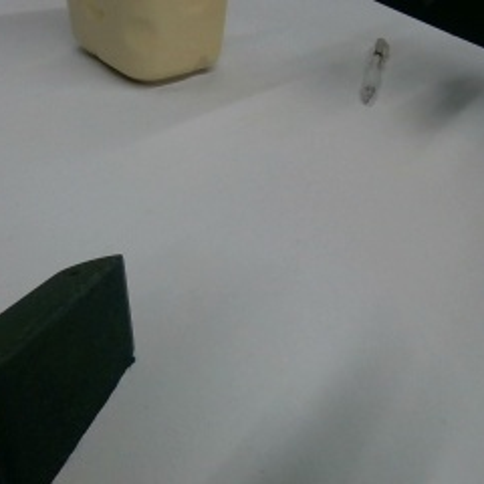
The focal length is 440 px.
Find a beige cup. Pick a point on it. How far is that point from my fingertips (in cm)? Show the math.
Where the fingertips would meet: pixel (344, 267), depth ≈ 11.2 cm
Beige cup: pixel (154, 37), depth ≈ 26.3 cm
Ahead = object depth - fingertip depth = 26.3 - 11.2 = 15.1 cm
Right of the fingertips ≈ -10.0 cm
Down from the fingertips ≈ -13.0 cm
Straight-line distance = √(ahead² + right² + down²) = √(15.1² + (-10.0)² + (-13.0)²) = 22.3 cm
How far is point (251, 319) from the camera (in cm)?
17.8
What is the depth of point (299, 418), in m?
0.153
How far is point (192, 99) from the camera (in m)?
0.291
